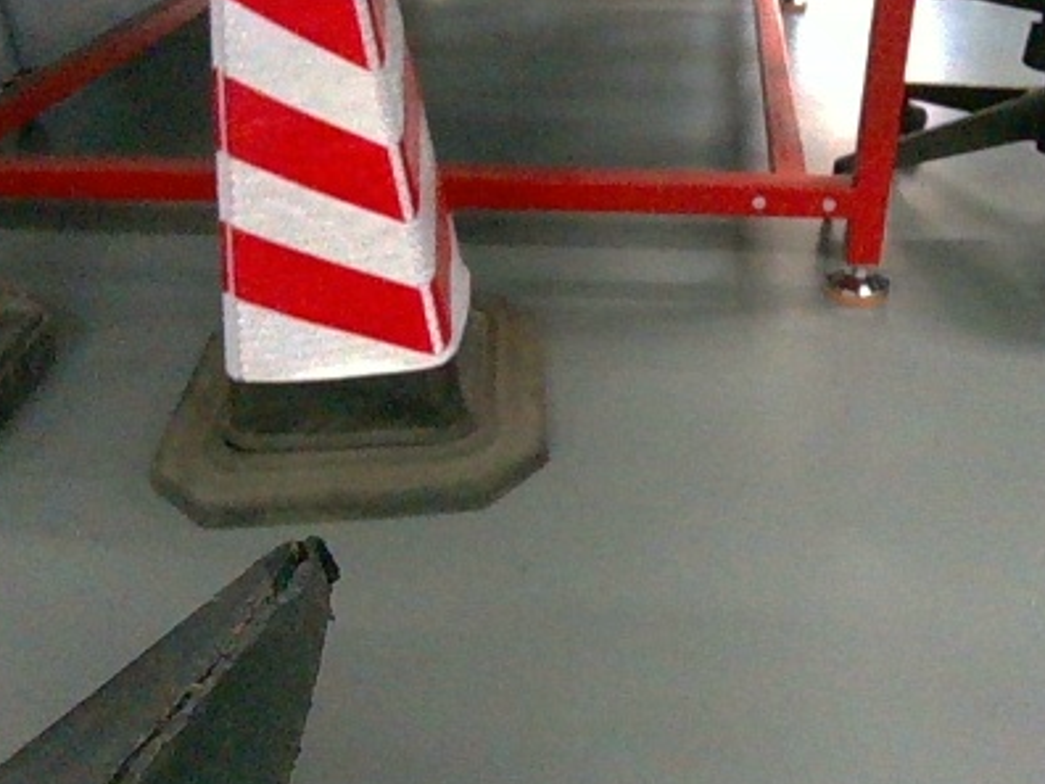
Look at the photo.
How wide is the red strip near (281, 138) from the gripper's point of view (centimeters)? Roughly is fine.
6
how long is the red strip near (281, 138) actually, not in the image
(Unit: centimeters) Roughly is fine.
15
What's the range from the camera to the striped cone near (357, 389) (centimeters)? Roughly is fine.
98
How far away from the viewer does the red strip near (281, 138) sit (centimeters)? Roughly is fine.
88
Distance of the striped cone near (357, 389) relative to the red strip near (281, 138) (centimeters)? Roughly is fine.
24
